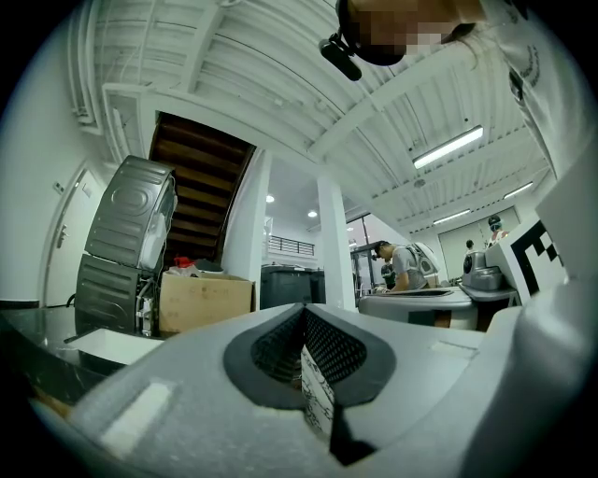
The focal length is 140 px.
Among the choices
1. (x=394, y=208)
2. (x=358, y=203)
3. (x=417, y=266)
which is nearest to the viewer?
(x=417, y=266)

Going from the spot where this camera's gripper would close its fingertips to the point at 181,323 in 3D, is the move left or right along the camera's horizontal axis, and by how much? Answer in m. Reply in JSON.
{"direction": "left", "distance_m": 0.610}

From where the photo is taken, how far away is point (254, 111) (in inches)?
47.56

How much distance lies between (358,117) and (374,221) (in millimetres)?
5540

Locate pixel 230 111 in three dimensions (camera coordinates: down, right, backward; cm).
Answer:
(-123.0, -69.2, -103.3)

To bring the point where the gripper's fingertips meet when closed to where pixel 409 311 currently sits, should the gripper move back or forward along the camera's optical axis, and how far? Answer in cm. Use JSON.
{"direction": "back", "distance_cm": 2.6}

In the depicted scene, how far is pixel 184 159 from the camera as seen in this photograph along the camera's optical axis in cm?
133.1

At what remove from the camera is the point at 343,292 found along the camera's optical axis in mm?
1268

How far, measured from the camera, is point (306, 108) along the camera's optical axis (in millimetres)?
1231

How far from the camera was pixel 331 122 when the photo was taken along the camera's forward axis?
4.559 ft

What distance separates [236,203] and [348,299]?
2.19 m

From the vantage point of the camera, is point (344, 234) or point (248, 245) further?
point (344, 234)

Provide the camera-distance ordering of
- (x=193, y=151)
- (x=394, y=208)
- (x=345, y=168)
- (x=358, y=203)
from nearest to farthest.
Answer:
(x=193, y=151), (x=345, y=168), (x=358, y=203), (x=394, y=208)

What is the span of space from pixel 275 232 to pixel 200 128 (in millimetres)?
5943

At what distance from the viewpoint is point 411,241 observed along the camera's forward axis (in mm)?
4744

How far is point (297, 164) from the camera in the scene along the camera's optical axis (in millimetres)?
1730

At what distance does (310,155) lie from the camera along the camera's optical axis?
165.1 centimetres

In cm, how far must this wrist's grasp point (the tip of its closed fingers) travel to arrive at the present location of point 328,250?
147.1

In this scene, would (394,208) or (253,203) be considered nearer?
(253,203)

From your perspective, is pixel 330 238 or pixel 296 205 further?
pixel 296 205

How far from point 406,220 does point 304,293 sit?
4.05 meters

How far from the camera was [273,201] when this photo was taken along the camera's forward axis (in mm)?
5628

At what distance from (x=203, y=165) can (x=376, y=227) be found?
6.38m

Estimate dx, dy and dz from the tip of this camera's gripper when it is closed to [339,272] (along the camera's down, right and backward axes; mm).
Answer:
(314, 385, -1242)

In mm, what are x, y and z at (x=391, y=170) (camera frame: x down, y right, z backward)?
(-1111, 1557, -2019)

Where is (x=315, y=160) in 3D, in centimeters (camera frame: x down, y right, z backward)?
(-99.0, 19.6, -170.7)

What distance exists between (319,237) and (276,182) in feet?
12.55
